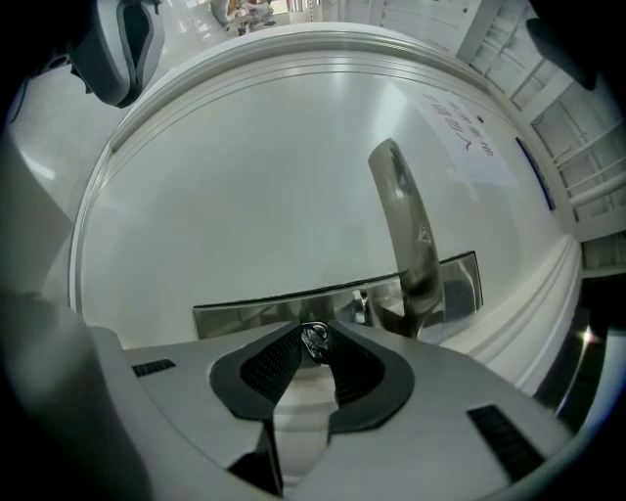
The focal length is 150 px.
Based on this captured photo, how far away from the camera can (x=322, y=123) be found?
17.0cm

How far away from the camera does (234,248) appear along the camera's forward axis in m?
0.14

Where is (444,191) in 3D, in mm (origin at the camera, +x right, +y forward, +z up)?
(164, 143, 74)

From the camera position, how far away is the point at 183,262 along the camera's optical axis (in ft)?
0.47

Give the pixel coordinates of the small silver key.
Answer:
(316, 336)

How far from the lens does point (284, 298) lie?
0.13 m

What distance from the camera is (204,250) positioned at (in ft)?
0.48

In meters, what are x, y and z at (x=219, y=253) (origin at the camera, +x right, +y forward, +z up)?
(-0.103, 0.144, -0.004)

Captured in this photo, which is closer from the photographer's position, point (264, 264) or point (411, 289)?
point (411, 289)

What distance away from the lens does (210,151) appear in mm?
173

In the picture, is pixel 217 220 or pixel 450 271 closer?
pixel 450 271

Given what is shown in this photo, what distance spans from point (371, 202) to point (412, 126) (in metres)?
0.17

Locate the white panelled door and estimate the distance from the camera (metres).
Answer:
(245, 167), 0.162 metres

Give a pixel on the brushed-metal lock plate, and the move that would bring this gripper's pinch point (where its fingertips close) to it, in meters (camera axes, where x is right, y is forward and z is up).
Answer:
[245,316], offset (-0.059, 0.019, -0.010)

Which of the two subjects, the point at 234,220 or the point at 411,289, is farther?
the point at 234,220

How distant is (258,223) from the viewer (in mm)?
147

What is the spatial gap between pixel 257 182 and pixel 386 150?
5.46 inches

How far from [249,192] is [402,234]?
0.16 metres

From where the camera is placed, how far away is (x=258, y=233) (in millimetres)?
145

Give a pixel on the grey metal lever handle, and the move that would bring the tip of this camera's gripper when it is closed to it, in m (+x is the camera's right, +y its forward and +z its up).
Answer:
(402, 225), offset (0.057, -0.031, 0.067)

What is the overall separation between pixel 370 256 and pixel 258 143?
8.00 inches
